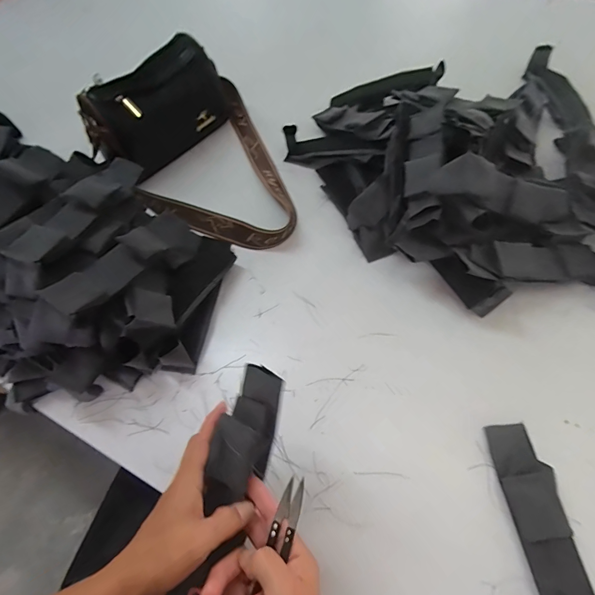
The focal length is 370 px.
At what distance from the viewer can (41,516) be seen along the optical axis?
118.9 centimetres

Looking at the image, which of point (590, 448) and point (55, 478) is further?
point (55, 478)

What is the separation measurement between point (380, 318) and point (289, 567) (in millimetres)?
301

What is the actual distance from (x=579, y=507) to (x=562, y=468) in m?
0.035

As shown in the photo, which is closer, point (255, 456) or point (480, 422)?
point (255, 456)

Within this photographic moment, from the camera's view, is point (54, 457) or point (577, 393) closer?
point (577, 393)

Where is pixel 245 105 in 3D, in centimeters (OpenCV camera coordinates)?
(-10.2, -37.9, 72.8)

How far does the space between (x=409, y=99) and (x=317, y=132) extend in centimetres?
16.2

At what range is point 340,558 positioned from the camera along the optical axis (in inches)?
14.17

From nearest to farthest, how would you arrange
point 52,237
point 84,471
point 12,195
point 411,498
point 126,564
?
point 126,564 → point 411,498 → point 52,237 → point 12,195 → point 84,471

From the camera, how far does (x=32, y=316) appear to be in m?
0.388

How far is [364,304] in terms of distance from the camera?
498 millimetres

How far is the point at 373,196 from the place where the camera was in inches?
19.91

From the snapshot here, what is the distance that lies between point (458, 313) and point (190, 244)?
1.238ft

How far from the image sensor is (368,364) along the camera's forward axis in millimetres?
449

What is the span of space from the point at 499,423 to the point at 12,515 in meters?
1.525

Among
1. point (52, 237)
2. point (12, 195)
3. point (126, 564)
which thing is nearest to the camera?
point (126, 564)

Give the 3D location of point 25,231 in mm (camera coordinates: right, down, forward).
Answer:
(-319, -77, 434)

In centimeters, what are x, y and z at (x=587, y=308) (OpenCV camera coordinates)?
(36.2, 1.4, 46.2)

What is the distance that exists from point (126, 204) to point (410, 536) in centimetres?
50.1

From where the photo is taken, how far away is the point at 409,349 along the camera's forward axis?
1.494 ft

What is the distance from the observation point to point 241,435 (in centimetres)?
30.7

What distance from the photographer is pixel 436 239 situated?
1.502ft
